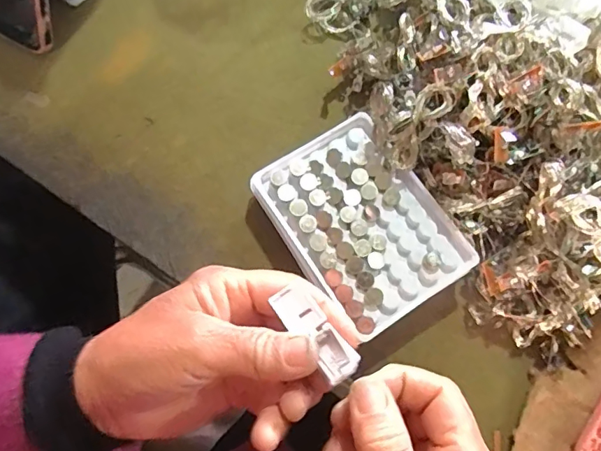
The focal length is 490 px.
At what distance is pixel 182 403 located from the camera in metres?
0.26

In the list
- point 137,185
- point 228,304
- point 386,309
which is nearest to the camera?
point 228,304

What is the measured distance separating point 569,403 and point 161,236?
0.944 feet

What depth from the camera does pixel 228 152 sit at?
36.3 cm

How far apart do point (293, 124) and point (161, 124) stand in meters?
0.10

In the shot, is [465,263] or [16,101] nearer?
[465,263]

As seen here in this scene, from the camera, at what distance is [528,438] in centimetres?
30.2

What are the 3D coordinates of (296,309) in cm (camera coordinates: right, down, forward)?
(-0.2, 4.5, 26.0)

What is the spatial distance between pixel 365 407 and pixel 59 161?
27.2 cm

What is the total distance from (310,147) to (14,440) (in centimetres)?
23.5

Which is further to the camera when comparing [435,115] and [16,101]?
[16,101]

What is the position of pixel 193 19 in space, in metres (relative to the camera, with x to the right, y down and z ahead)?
(-0.085, -0.165, 0.389)

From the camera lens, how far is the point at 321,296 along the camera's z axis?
0.26 metres

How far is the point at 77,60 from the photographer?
37.8cm

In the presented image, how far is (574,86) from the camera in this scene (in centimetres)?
30.2

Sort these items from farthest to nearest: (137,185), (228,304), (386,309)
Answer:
(137,185)
(386,309)
(228,304)

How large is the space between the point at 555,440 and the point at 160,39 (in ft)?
1.30

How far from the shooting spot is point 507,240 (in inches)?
12.87

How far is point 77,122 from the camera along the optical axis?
363 millimetres

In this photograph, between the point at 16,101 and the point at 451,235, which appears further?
the point at 16,101

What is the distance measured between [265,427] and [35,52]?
32.4cm

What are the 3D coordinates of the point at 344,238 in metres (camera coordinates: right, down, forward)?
(0.028, 0.009, 0.313)

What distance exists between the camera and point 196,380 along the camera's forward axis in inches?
9.22
